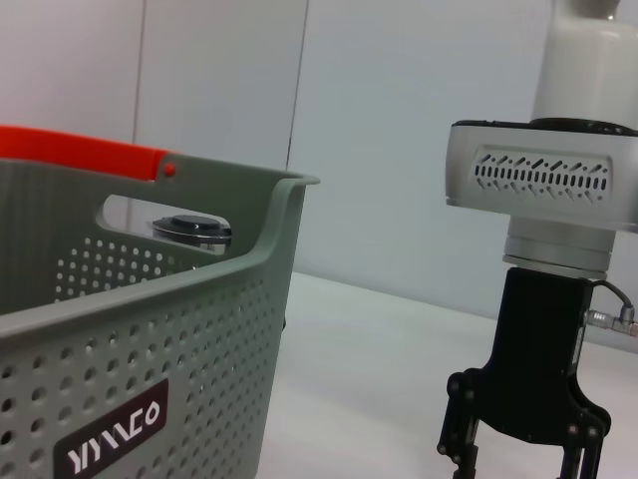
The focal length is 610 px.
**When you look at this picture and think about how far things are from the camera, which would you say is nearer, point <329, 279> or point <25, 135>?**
Point <25, 135>.

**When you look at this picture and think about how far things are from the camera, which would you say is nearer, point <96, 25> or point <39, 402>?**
Point <39, 402>.

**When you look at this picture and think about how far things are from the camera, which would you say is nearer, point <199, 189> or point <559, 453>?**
Point <199, 189>.

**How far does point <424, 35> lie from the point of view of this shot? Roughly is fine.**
873 mm.

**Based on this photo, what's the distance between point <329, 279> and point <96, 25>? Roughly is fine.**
541 mm.

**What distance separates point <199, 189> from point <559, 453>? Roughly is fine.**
349 mm.

